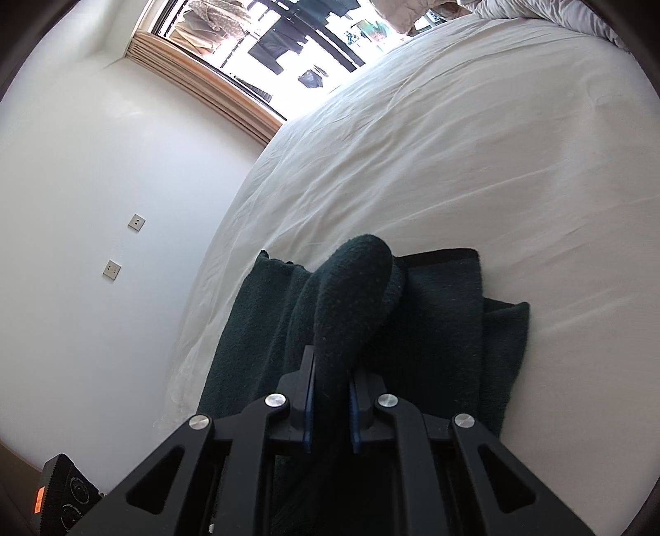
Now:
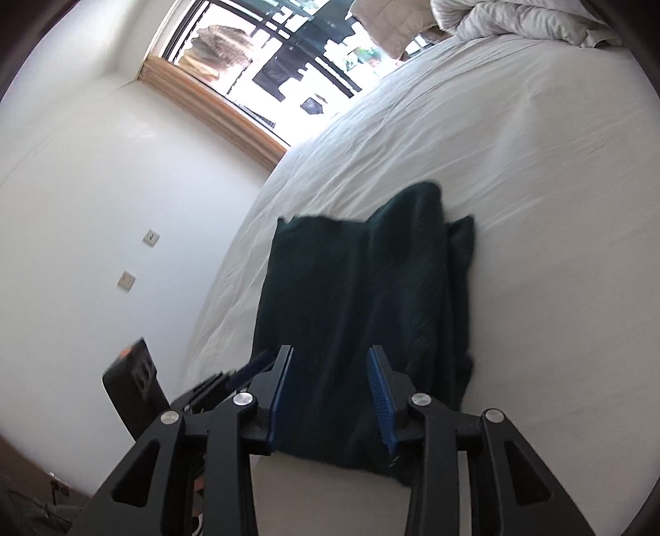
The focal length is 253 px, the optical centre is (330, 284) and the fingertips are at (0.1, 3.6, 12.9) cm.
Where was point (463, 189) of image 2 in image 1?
[513, 237]
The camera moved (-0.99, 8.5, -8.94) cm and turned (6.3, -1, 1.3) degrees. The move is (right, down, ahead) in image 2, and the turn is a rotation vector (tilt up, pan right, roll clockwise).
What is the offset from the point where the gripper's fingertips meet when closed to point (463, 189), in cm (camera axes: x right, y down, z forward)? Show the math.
In image 1: (513, 237)
Lens distortion: too large to triangulate
Estimated depth ~ 23.4 cm
Right of the camera ~ 14.4 cm
Down from the camera ~ -10.3 cm
Offset = (right, down, depth) - fingertips = (14.4, -10.3, 23.4) - (0.1, 3.6, 12.9) = (14.3, -13.9, 10.5) cm
Is that point where the fingertips would close? no
